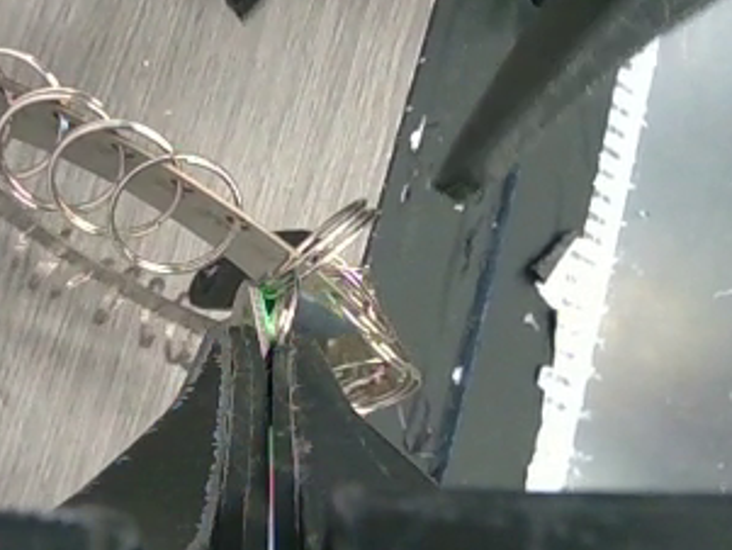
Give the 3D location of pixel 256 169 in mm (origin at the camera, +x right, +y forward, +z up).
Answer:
(-41, 352, 40)

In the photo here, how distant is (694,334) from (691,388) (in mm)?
26

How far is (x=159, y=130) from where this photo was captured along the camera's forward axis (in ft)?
1.09

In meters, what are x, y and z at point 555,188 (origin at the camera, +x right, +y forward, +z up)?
(0.084, 0.432, 0.039)

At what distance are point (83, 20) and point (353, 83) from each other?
110mm

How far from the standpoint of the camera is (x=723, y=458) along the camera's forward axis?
1.599 feet

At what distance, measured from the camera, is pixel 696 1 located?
0.16 meters

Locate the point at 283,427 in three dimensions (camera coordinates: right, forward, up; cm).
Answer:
(-0.9, 10.0, -1.6)

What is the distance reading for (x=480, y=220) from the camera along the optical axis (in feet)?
1.34

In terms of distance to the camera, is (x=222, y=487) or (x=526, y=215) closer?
(x=222, y=487)

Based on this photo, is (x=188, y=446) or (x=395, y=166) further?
(x=395, y=166)

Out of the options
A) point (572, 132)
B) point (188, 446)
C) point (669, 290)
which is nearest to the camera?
point (188, 446)

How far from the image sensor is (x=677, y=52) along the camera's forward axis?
0.48 meters

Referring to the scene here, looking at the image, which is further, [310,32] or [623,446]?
[623,446]

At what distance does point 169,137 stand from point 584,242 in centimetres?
20.2

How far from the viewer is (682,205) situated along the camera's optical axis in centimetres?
47.8

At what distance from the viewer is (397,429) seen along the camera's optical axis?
1.258 feet

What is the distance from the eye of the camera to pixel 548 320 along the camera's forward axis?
1.397ft

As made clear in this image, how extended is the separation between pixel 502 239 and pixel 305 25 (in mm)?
124

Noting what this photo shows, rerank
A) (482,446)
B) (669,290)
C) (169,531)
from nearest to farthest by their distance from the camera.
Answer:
(169,531) → (482,446) → (669,290)

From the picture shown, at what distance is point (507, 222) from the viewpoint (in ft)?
1.36

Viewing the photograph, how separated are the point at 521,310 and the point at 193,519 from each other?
1.157 feet
